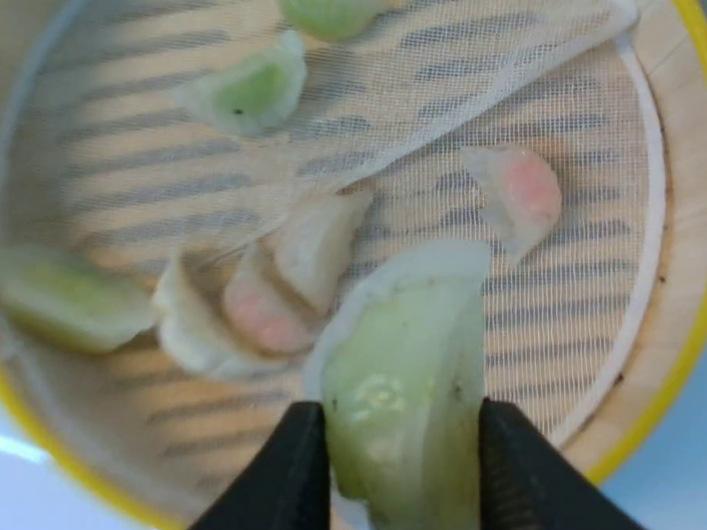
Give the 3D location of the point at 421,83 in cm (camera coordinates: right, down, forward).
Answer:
(2.5, -6.6, 25.7)

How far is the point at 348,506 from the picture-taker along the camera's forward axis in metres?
0.110

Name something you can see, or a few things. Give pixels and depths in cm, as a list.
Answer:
- pale green dumpling (403,353): 10.8 cm

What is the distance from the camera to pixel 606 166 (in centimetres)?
25.4

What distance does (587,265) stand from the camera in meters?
0.255

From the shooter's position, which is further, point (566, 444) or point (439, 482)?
point (566, 444)

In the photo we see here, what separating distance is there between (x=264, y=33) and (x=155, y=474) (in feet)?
0.533

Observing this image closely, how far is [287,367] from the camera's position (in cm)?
26.2

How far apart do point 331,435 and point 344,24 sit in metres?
0.187

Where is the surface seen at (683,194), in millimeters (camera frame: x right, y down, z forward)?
(113, -24, 241)

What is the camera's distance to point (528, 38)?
0.819 feet

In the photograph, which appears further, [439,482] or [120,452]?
[120,452]

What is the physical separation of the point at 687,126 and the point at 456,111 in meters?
0.077

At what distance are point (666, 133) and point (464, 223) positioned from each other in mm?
78

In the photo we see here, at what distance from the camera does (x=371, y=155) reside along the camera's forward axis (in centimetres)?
25.8

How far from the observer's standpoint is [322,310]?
258 mm

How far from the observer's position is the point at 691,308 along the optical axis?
222 mm

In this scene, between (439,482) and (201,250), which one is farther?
(201,250)
